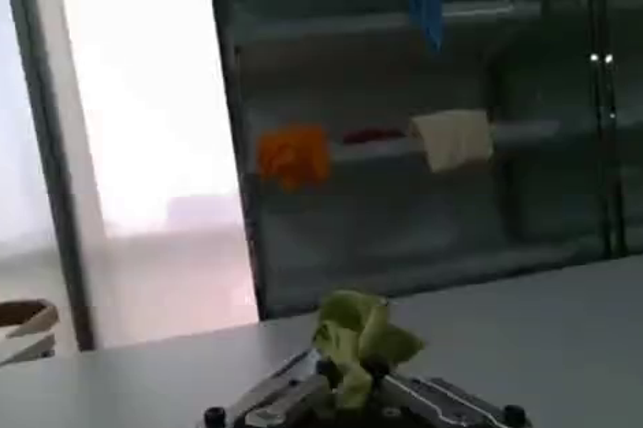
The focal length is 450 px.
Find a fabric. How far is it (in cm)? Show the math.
Location: (453, 131)
Endpoints: (447, 111), (459, 166)
Size in pixels = √((459 − 447)² + (166 − 111)²) = 56 px
Real size ≈ 15.3 cm
Distance from the camera = focal length × real size ÷ size in pixels = 450 × 15.3 ÷ 56 = 122.9 cm
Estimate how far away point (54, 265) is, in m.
1.70
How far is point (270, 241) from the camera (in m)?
1.54
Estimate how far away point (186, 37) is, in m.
1.65
